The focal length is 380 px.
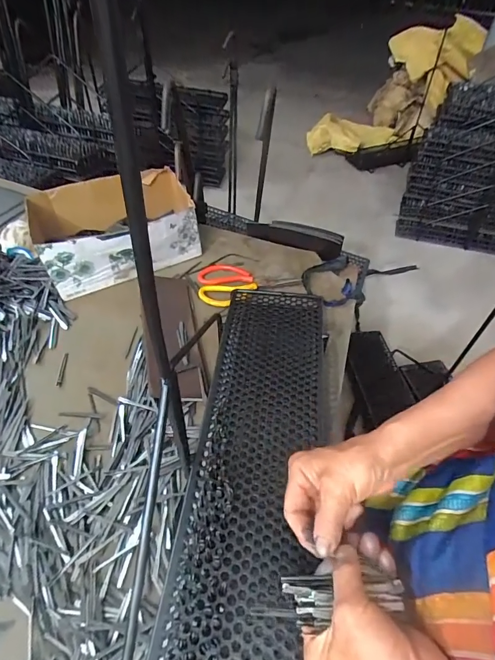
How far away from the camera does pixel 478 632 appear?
0.25 metres

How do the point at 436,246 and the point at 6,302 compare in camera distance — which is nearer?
the point at 6,302

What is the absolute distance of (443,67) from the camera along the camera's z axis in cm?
163.8

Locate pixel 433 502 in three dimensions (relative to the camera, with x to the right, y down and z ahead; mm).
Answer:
(175, 162, 359)

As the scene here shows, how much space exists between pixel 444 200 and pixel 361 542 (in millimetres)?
1529

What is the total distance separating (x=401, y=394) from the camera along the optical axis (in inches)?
45.01

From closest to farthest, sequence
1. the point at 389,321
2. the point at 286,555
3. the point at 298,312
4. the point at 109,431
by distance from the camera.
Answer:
the point at 286,555
the point at 109,431
the point at 298,312
the point at 389,321

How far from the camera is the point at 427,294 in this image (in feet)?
4.84

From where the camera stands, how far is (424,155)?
55.60 inches

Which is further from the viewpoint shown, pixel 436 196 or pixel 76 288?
pixel 436 196

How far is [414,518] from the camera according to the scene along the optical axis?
36.1 cm

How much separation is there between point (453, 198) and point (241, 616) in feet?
5.26

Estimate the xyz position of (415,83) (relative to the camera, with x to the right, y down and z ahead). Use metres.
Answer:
(0.846, -1.241, 1.918)

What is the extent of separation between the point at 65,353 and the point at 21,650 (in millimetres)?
389

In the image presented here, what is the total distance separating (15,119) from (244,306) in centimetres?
136.2

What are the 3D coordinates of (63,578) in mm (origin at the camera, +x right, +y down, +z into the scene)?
(-193, 261, 401)

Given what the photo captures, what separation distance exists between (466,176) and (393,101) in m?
0.94

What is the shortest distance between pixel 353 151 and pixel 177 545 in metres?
2.16

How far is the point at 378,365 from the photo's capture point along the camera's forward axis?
1.17 metres

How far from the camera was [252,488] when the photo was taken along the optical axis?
1.332 ft

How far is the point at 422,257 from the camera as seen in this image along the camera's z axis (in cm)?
159.2

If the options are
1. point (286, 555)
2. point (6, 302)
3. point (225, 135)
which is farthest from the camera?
point (225, 135)
